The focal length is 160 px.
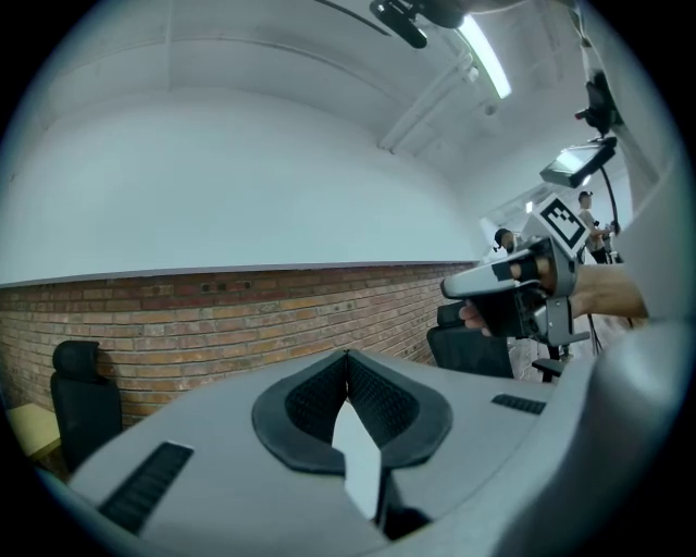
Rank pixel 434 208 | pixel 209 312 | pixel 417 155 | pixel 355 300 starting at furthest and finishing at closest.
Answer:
pixel 417 155
pixel 434 208
pixel 355 300
pixel 209 312

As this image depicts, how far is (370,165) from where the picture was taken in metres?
1.30

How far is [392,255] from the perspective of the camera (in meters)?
1.08

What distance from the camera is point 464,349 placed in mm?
863

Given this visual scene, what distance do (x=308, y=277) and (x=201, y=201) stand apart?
2.120ft

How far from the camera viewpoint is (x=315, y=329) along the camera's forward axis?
0.83 meters

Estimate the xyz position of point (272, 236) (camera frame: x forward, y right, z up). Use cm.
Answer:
(70.1, -33.5, 17.6)

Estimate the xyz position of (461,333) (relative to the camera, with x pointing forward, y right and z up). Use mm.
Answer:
(901, 745, -376)

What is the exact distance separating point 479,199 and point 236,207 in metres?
3.54

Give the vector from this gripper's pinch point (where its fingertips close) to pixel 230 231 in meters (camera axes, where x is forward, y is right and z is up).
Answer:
(0.495, -0.504, 0.242)

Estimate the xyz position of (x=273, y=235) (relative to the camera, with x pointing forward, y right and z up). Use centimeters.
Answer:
(70.4, -33.2, 18.2)

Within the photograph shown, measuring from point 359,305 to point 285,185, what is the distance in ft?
2.69

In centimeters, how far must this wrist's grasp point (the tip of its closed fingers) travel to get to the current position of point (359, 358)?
1.7

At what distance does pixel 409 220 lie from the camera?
1.35 m

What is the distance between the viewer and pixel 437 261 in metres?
1.44

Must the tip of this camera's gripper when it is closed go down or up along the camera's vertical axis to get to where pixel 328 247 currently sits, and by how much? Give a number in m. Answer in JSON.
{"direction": "up", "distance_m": 0.198}

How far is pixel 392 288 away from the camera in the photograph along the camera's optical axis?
119.3cm

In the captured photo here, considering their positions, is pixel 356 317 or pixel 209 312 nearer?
pixel 209 312

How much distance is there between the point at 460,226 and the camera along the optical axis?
213.0 cm

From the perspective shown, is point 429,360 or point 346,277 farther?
point 429,360

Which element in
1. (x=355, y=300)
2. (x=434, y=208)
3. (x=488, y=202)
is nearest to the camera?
(x=355, y=300)

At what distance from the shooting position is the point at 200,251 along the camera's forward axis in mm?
524

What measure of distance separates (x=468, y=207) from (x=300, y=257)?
3.25m

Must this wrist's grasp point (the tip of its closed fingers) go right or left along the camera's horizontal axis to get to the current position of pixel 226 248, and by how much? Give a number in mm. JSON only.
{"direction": "left", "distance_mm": 498}

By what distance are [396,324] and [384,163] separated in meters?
1.52

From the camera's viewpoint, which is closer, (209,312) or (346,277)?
(209,312)

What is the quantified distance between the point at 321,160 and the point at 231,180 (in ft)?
2.07
